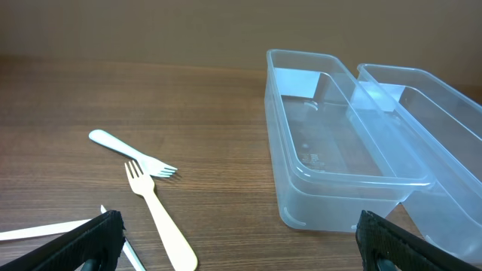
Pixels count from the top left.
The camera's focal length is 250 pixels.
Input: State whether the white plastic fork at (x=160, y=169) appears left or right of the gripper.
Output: Left
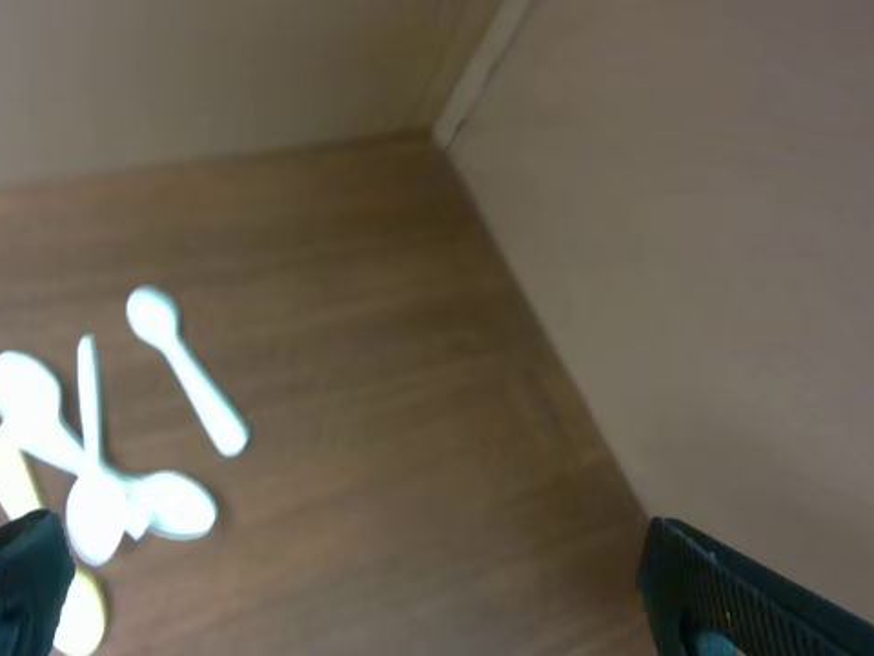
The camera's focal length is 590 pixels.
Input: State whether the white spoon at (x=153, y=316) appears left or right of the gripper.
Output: Left
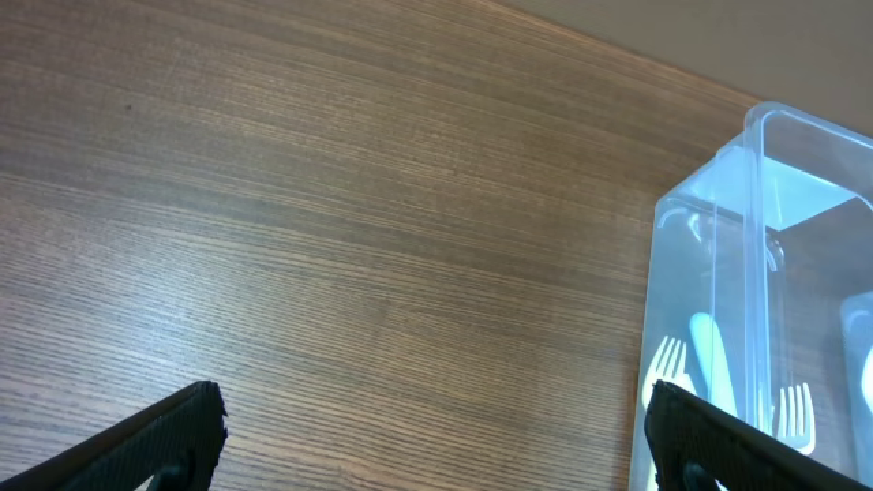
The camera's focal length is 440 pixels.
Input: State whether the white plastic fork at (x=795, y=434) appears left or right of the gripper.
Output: Right
